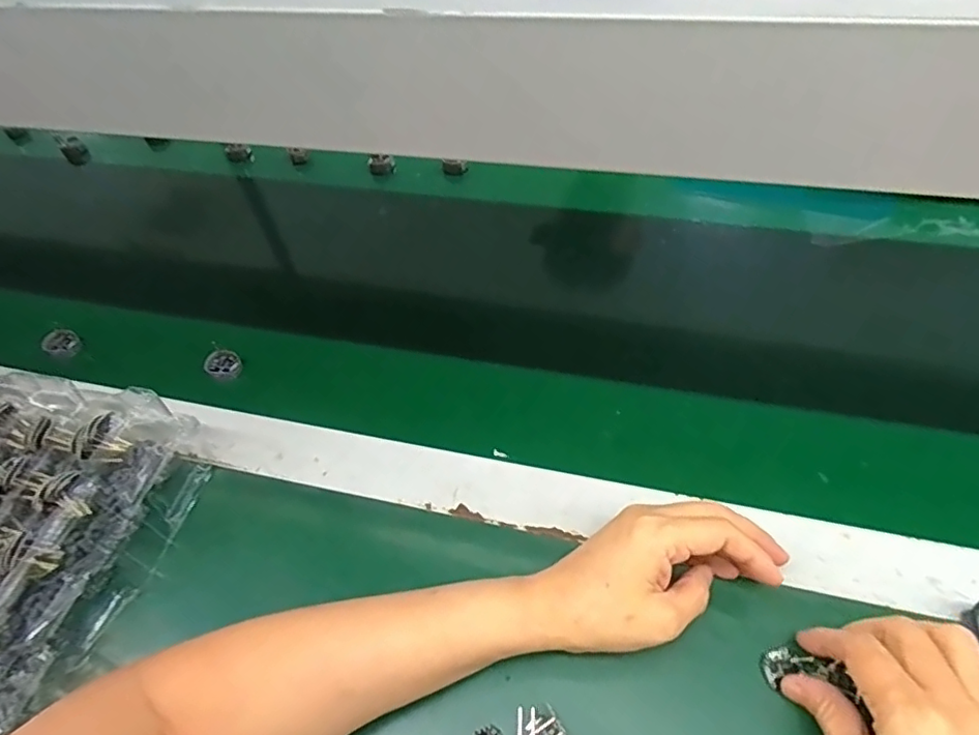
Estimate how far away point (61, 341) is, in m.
0.562
